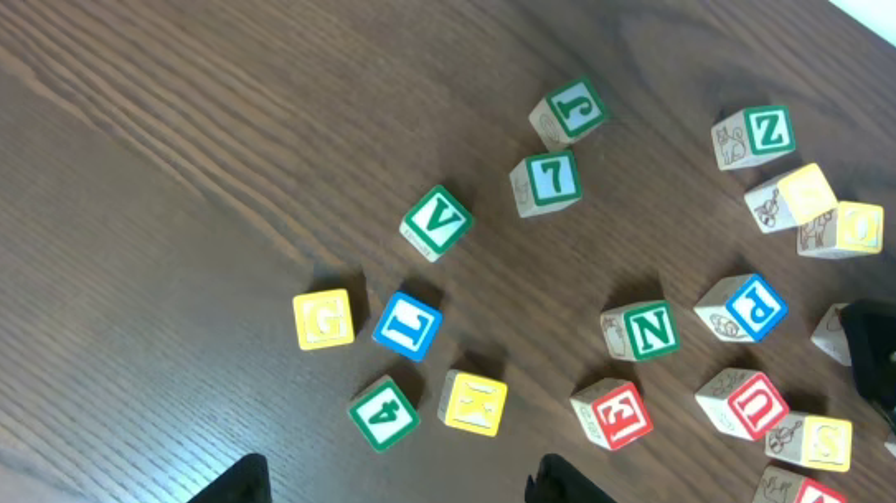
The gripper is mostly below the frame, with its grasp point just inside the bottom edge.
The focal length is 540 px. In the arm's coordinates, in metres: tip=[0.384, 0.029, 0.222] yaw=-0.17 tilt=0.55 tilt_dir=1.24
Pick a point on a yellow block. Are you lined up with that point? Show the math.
Yellow block: at (320, 307)
Spot straight below the gripper: (355, 386)
Offset right in the picture ≈ -0.021 m
Offset up in the picture ≈ 0.044 m
Picture right, in the arm's axes = (cos(yaw), sin(yaw)) = (cos(-0.17), sin(-0.17)) = (0.986, -0.169)
Picture up, in the arm's axes = (-sin(yaw), cos(yaw)) = (0.169, 0.986)
Move = offset right · picture right + offset up · picture up = -0.021 · (0.986, -0.169) + 0.044 · (0.169, 0.986) = (-0.013, 0.047) m
New position = tip + move = (0.384, 0.029) + (-0.013, 0.047) = (0.371, 0.076) m
Distance to move = √((-0.013)² + 0.047²) = 0.049 m
Lined up (within 0.02 m)? 0.049 ≥ 0.02, so no
